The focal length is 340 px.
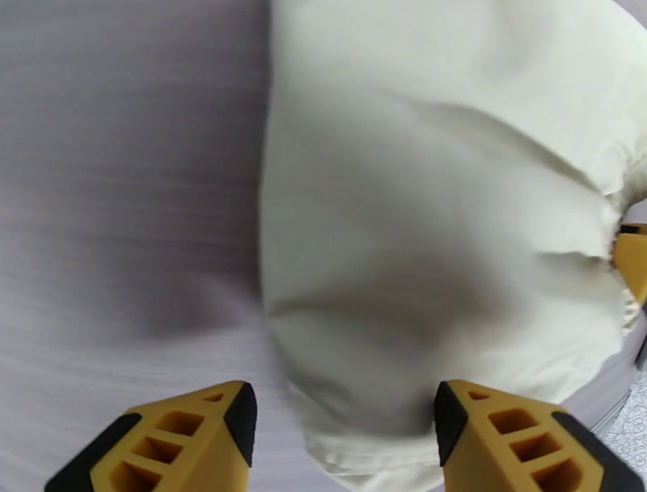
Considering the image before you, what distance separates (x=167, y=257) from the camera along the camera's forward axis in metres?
0.100

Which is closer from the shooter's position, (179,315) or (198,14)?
(198,14)

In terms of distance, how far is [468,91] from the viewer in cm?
10.0

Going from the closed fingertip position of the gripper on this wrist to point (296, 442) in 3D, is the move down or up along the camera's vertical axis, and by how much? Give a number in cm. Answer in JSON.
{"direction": "down", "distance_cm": 4.4}

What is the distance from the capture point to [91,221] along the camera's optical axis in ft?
0.288

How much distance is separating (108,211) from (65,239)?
0.020 meters

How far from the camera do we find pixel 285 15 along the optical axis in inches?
3.41

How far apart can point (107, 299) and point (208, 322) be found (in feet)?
0.125

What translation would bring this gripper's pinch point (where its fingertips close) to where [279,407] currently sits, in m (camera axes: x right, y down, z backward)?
(-0.025, 0.021, -0.037)

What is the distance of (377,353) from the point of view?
97 mm

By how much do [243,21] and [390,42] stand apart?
0.048m

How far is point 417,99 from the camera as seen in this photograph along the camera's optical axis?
9.6 cm

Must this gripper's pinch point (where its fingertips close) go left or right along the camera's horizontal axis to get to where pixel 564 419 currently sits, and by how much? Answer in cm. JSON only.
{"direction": "right", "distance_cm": 5.2}

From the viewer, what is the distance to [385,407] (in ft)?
0.298

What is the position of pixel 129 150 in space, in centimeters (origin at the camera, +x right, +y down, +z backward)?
(-6.3, -2.8, -8.8)

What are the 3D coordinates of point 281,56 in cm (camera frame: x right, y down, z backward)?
(-1.6, -5.5, -9.0)

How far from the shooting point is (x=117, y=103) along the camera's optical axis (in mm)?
83

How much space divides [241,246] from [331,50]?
0.220 feet

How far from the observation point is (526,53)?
104 millimetres

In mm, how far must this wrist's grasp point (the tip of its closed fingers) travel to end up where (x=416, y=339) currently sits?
31

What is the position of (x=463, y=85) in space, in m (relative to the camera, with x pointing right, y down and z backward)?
(0.044, -0.052, -0.099)

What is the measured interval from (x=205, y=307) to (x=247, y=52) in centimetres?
8.5

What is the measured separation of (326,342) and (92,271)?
0.266 ft
